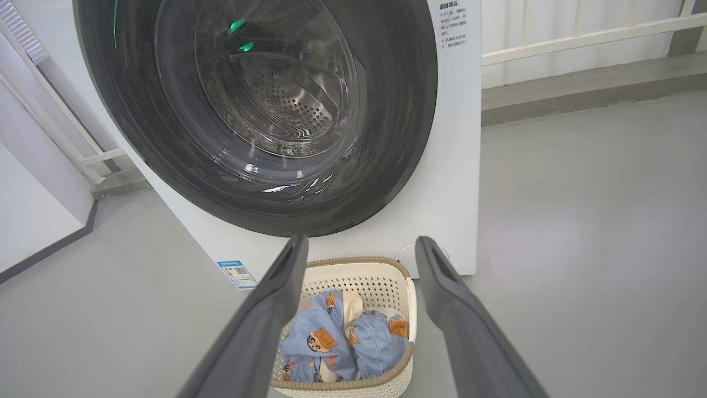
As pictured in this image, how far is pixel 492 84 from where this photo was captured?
4.084 ft

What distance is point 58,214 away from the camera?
46.49 inches

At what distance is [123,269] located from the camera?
3.052 feet

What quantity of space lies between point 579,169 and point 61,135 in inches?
92.13

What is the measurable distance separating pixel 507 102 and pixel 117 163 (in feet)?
6.905

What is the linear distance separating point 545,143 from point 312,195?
0.848 metres

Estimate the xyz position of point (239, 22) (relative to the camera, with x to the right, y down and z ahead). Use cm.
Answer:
(-15.4, -23.1, 35.9)

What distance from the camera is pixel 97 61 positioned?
346mm

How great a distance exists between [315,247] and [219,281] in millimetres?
387

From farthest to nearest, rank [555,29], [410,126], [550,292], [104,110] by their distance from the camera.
[555,29] → [550,292] → [104,110] → [410,126]

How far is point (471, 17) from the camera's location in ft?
1.004

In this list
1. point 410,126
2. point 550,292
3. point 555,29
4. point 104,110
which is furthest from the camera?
point 555,29

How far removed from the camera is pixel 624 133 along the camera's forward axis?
826 millimetres

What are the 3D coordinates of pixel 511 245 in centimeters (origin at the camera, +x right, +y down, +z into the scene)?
(34.5, 10.7, 60.7)

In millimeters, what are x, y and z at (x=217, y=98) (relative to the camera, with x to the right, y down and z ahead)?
(-219, -157, 434)

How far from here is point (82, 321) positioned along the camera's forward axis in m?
0.759

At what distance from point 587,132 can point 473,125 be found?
0.785 metres

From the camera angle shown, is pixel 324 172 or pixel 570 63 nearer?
pixel 324 172

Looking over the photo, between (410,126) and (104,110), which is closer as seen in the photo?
(410,126)

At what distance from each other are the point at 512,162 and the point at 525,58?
63.3cm

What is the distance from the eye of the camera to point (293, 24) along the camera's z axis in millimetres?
348

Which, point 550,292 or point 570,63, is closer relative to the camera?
point 550,292

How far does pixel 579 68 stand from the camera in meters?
1.150
